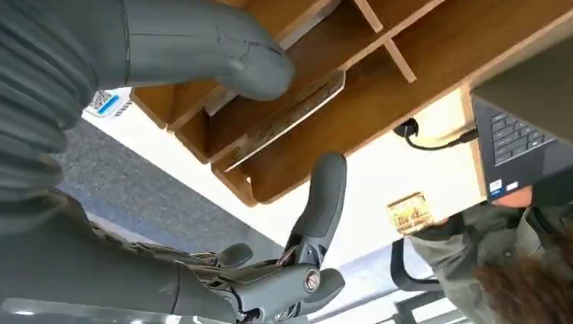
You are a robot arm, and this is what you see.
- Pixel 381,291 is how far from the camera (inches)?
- 96.7 inches
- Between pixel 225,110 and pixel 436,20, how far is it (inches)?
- 4.4 inches
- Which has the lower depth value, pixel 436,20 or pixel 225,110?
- pixel 436,20
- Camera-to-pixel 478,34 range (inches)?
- 5.2 inches
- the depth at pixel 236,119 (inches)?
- 6.5 inches
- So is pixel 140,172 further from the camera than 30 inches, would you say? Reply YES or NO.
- YES
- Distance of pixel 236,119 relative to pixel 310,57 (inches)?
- 1.9 inches
